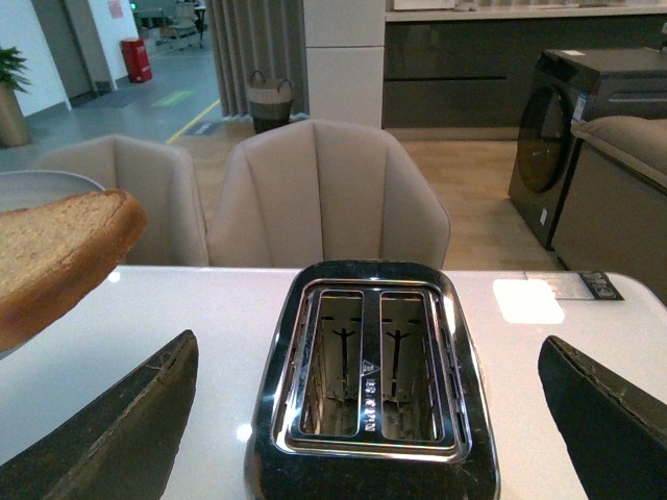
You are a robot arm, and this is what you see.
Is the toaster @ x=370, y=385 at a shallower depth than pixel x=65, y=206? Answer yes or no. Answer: no
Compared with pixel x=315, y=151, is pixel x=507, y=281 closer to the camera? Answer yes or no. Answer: yes
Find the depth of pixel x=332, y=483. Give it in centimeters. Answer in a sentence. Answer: Pixel x=332, y=483 has a depth from the camera of 23.1 centimeters.
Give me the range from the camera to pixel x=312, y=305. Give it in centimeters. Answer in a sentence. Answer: The distance between the lens and pixel x=312, y=305 is 36.6 centimeters.
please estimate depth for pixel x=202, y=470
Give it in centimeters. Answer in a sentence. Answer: The range from the camera to pixel x=202, y=470 is 43.4 centimeters.
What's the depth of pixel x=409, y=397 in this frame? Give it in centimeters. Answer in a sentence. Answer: The depth of pixel x=409, y=397 is 44.8 centimeters.
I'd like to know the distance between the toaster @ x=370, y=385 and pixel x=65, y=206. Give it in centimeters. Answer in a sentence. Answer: Measured point to point, the toaster @ x=370, y=385 and pixel x=65, y=206 are 21.9 centimeters apart.
